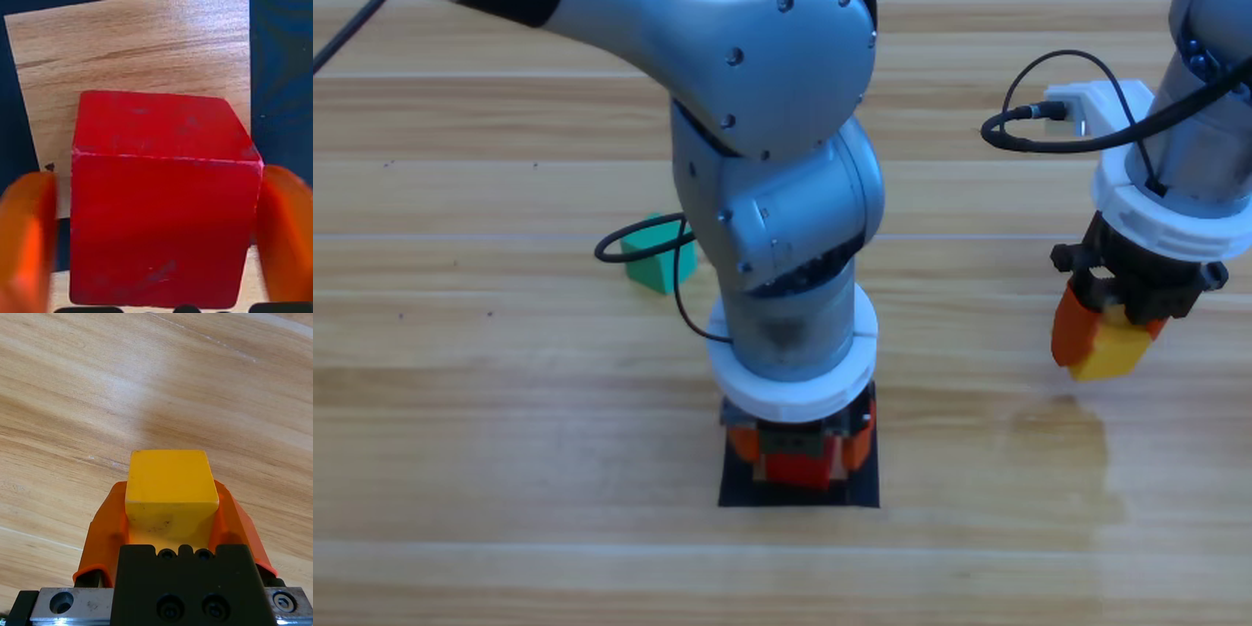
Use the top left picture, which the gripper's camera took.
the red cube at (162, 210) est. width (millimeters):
39
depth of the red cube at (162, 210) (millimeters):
110
